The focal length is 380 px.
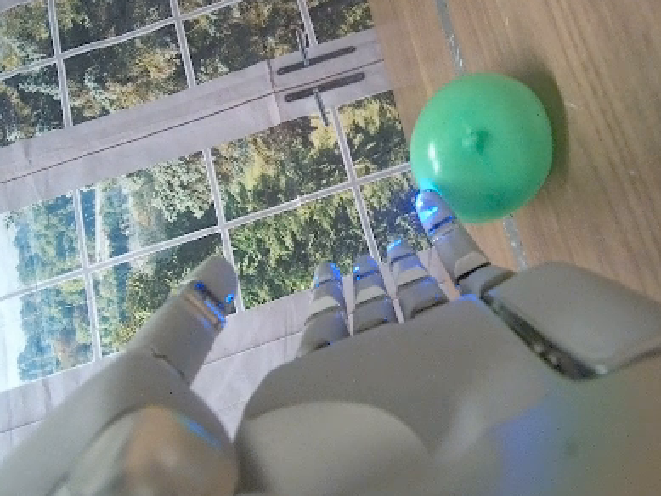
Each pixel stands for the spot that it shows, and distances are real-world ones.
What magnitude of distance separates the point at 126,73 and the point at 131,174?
15.6 centimetres

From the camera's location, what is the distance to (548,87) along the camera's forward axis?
17.7 cm

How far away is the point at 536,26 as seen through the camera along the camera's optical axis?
174 mm

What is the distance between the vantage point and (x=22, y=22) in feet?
2.129

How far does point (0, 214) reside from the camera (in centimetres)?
58.7

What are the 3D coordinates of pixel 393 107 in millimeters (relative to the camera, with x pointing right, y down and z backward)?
(95, -191, -553)

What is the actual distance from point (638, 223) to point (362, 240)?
39.5 centimetres

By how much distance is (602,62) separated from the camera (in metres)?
0.138

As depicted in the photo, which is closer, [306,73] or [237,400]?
[237,400]

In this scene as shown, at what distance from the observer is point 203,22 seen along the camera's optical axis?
0.610 m

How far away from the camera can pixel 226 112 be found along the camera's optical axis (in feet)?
1.901

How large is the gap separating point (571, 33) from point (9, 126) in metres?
0.754

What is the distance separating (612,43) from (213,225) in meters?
0.501

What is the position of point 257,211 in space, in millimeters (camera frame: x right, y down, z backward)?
(-101, -48, -550)

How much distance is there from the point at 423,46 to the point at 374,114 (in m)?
0.203

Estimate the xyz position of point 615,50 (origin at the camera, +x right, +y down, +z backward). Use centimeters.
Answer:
(10.6, -6.7, -13.1)

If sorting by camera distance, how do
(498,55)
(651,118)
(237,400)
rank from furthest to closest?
(237,400) > (498,55) > (651,118)

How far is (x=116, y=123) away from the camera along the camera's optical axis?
1.960ft

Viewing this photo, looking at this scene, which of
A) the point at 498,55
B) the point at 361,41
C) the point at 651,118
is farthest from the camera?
the point at 361,41

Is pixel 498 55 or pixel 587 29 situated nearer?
pixel 587 29

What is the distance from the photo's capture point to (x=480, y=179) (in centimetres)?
17.2

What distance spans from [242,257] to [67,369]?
10.30 inches

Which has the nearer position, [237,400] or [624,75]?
[624,75]
